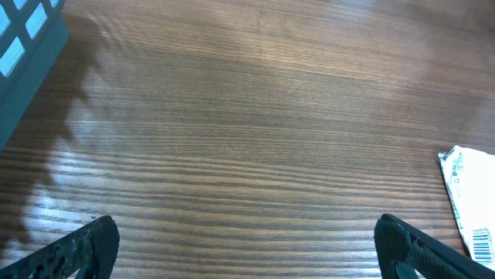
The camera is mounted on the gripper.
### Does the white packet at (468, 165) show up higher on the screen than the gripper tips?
Yes

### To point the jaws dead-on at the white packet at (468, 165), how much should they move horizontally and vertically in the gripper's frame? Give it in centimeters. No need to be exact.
21 centimeters to the right, 6 centimeters down

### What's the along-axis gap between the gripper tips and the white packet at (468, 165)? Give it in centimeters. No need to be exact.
About 14 centimeters

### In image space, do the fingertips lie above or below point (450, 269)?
Above

